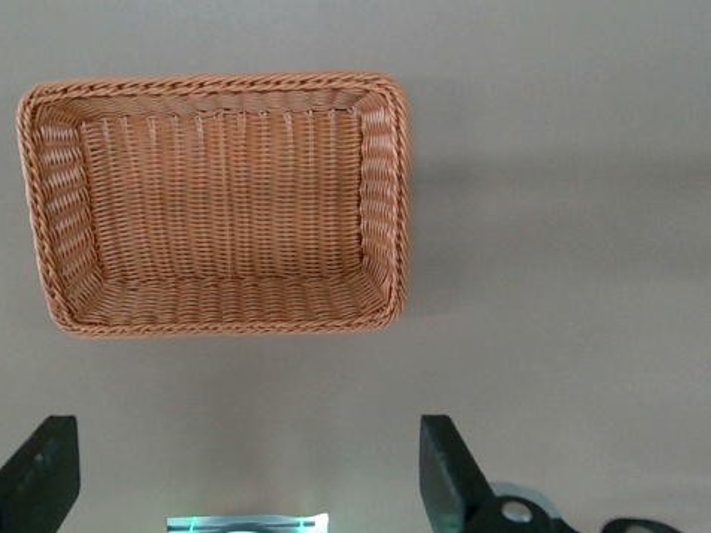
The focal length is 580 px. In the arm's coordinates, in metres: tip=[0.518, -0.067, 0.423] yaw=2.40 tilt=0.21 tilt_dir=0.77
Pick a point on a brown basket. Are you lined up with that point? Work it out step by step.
Brown basket: pixel (203, 203)
Going straight down, the gripper lands at: (281, 147)
Error right in the image ~ -0.078 m
Error up in the image ~ -0.055 m
Image right, in the arm's axes = (cos(yaw), sin(yaw)) = (cos(2.40), sin(2.40)) = (-0.737, 0.675)
Image up, in the arm's axes = (-sin(yaw), cos(yaw)) = (-0.675, -0.737)
Move = error right * image right + error up * image up = -0.078 * (-0.737, 0.675) + (-0.055) * (-0.675, -0.737) = (0.095, -0.012) m
Goal = tip + move = (0.518, -0.067) + (0.095, -0.012) = (0.613, -0.079) m
Length of the move = sqrt(0.095**2 + (-0.012)**2) = 0.096 m
Lined up (within 0.02 m)? 0.096 >= 0.02, so no
